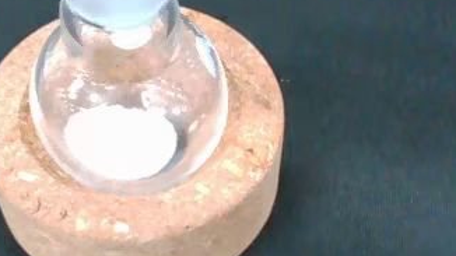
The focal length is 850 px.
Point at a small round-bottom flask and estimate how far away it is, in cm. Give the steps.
Pixel: (126, 88)
Edges: (51, 35), (212, 45)
Size in pixels = √((212 - 51)² + (45 - 35)²) = 161 px
Physical size ≈ 4.2 cm
Depth = focal length × physical size / size in pixels = 850 × 4.2 / 161 = 22.2 cm
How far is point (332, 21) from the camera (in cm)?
28.4
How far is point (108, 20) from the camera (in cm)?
18.3
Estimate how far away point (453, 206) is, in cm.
24.3
